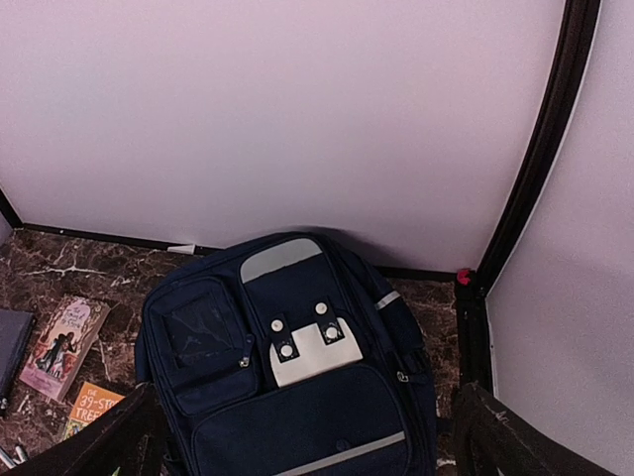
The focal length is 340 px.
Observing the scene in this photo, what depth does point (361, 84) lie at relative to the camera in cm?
37.8

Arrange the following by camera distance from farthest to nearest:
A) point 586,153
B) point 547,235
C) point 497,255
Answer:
point 497,255 → point 547,235 → point 586,153

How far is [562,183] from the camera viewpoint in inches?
13.41

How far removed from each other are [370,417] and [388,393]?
3.6 centimetres

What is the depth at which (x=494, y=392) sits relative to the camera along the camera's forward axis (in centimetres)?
43.4

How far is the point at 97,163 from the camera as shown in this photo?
0.54 meters

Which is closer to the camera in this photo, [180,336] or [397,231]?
[180,336]

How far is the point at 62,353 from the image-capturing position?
1.484 feet

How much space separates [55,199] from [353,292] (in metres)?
0.70

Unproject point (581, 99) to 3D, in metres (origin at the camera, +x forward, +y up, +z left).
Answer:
(0.285, 0.163, -0.322)

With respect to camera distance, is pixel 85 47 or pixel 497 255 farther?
pixel 497 255

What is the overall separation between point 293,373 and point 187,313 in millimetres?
158

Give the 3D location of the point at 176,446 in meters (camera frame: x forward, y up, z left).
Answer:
(0.339, -0.253, 0.160)

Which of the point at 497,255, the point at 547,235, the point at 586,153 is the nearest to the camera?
the point at 586,153

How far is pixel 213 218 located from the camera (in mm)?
592

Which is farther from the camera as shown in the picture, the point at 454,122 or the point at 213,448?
the point at 454,122

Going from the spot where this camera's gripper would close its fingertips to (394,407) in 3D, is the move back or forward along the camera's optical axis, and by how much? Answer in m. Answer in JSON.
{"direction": "forward", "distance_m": 0.241}

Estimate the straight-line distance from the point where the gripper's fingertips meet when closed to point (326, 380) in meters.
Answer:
0.30

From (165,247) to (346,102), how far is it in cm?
46.0

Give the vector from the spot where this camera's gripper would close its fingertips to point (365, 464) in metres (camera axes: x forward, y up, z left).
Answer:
(0.195, -0.176, -0.057)

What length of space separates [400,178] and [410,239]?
12.2 centimetres

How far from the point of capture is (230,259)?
45.9cm

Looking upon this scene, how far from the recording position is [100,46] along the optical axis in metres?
0.37

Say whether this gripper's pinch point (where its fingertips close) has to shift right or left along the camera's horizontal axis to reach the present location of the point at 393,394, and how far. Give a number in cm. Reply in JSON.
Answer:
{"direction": "right", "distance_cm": 9.6}

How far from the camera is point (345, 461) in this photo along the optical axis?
0.29 metres

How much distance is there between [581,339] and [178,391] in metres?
0.47

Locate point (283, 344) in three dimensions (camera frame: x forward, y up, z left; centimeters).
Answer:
(39.8, -12.8, 3.0)
